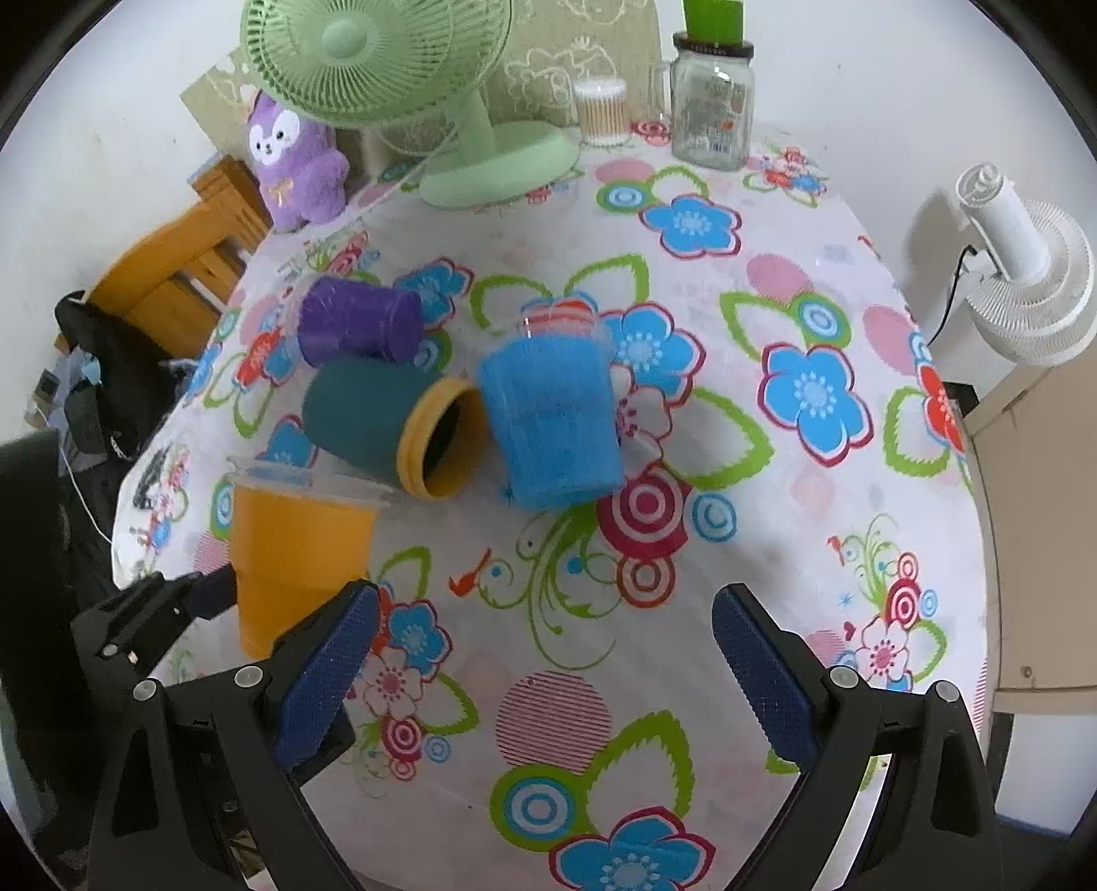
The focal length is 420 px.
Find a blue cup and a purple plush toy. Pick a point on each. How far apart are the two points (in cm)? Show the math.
Blue cup: pixel (546, 388), depth ≈ 18.3 cm
Purple plush toy: pixel (302, 171), depth ≈ 33.8 cm
Offset across the image ≈ 42.0 cm
Depth offset = 33.8 - 18.3 = 15.5 cm
Total distance = √(offset across the image² + depth offset²) = √(42.0² + 15.5²) = 44.8 cm
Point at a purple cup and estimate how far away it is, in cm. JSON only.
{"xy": [348, 316], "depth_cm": 24.0}
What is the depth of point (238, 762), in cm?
4.2
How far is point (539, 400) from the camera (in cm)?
18.4
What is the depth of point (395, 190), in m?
0.398
